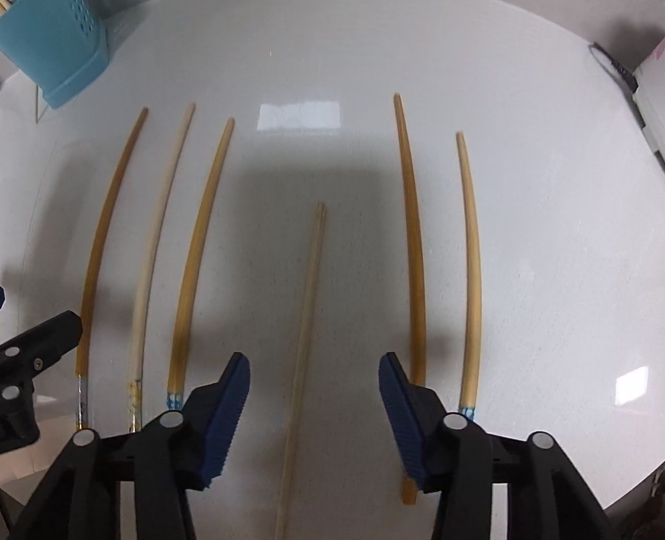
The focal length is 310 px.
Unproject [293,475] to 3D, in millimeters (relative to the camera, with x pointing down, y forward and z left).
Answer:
(99, 125, 18)

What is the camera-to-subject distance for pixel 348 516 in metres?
0.120

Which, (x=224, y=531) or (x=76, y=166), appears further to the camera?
(x=76, y=166)

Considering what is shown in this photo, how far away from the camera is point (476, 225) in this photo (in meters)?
0.158

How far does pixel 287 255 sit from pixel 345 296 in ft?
0.112

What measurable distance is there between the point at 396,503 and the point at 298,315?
11.0 cm

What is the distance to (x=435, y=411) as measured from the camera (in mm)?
80

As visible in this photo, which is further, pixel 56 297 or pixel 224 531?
pixel 56 297

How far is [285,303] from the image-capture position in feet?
0.476

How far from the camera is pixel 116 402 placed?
0.424 ft

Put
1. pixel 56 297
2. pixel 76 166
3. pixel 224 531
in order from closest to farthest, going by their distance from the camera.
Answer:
1. pixel 224 531
2. pixel 56 297
3. pixel 76 166

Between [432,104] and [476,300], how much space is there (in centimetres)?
12.8

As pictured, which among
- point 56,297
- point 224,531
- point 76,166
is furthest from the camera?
point 76,166

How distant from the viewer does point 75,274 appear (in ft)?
0.476

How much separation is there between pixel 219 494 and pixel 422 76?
288 mm

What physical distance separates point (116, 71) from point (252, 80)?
0.490 ft

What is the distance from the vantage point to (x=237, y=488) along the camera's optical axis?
0.401 feet

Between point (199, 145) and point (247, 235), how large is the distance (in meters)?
0.071

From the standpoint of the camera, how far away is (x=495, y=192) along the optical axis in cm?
16.3

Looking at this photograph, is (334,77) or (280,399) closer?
(280,399)

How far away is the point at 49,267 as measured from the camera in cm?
14.6

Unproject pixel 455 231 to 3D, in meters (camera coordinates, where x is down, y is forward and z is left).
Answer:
(-0.021, 0.156, -0.066)

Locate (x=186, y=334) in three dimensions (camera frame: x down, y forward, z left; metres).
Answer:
(0.032, 0.140, 0.073)
